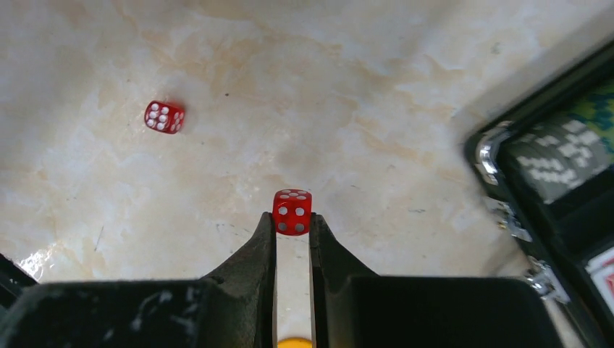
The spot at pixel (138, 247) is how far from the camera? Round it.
22 centimeters
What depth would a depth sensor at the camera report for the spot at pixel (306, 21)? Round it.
20 centimeters
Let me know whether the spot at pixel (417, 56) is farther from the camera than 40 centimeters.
no
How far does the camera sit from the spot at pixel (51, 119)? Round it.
21 centimeters
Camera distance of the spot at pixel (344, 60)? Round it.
20 centimeters
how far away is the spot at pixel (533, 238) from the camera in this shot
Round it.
18 centimeters
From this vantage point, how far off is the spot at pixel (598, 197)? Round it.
20 centimeters
